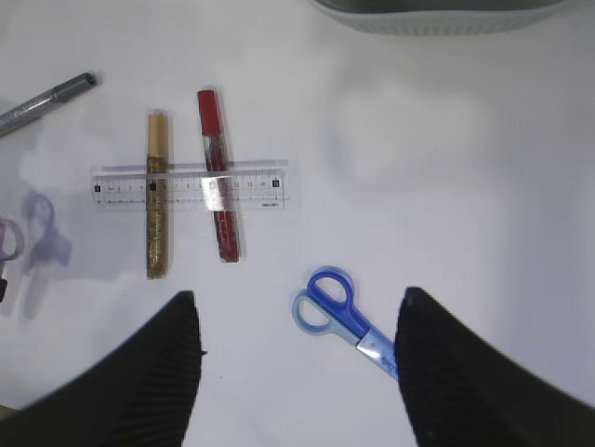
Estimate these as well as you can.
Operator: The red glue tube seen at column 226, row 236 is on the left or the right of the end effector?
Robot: left
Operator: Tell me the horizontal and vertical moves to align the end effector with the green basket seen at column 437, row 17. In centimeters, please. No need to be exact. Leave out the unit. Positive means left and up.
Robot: [-7, 6]
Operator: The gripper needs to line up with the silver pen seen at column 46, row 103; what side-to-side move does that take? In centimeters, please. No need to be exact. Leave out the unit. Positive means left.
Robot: 20
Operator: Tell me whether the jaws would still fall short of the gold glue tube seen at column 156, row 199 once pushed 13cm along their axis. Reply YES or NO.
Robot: YES
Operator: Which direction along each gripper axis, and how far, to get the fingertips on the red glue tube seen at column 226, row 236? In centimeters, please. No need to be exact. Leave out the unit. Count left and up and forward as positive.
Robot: [5, -9, 21]
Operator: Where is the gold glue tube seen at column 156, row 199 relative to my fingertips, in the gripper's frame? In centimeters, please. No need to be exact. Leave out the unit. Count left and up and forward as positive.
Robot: [10, -7, 23]
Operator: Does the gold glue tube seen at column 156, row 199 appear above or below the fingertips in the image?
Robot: above
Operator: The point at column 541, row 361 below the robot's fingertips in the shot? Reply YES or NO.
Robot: YES
